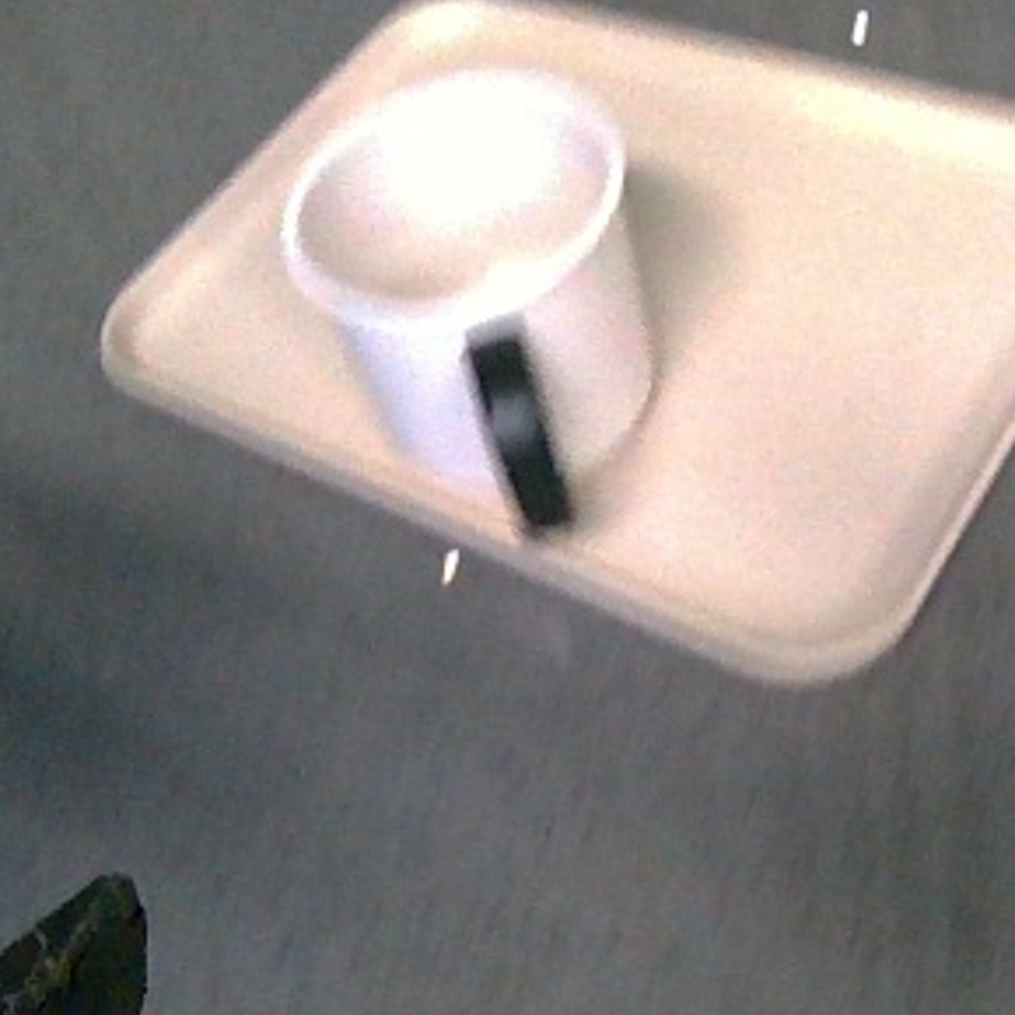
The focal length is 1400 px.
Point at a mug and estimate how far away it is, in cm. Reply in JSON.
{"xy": [456, 229], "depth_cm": 42.5}
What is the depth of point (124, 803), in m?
0.393
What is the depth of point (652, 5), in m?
0.559
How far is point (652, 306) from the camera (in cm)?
46.2
